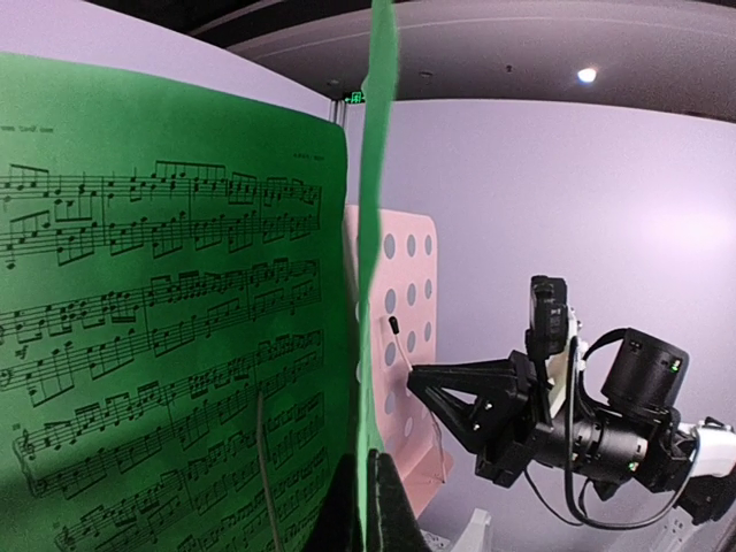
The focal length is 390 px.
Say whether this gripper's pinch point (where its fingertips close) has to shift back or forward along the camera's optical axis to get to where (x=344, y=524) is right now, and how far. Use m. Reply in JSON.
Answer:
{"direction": "back", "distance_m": 0.032}

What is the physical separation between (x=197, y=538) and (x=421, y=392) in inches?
7.60

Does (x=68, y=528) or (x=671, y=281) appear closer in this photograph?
(x=68, y=528)

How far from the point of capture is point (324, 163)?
0.206 meters

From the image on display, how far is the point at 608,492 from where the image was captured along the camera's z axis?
0.246m

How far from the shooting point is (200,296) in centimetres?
14.8

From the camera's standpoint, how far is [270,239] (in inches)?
7.13

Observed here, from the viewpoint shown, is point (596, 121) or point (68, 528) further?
point (596, 121)

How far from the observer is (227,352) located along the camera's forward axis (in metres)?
0.162

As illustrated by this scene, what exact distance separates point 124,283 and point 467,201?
680 mm

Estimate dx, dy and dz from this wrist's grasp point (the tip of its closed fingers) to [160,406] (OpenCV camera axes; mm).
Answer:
(-79, 1, 38)

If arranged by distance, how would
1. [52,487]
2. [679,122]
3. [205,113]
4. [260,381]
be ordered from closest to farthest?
[52,487], [205,113], [260,381], [679,122]

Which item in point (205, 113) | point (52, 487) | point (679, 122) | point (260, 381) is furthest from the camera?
point (679, 122)

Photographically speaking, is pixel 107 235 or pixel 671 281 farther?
pixel 671 281

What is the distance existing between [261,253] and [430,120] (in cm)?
66.6

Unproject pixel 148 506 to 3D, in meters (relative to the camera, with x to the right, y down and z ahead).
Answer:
(-0.086, 0.094, 0.121)

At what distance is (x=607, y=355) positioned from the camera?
1.989 feet

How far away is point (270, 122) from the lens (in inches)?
6.72

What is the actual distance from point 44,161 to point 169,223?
2.12 inches

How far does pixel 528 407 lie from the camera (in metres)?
0.247

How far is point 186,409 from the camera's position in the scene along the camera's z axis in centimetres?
14.3

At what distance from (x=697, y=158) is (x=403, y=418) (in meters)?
0.662

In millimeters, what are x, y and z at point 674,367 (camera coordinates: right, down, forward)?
(239, 75, 231)

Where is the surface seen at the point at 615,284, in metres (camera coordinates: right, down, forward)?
(0.441, 0.025, 0.593)

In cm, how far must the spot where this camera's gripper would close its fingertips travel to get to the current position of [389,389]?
20.5

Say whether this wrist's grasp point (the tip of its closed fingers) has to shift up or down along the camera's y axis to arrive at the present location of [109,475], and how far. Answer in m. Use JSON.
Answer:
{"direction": "down", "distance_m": 0.023}

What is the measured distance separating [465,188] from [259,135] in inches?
24.18
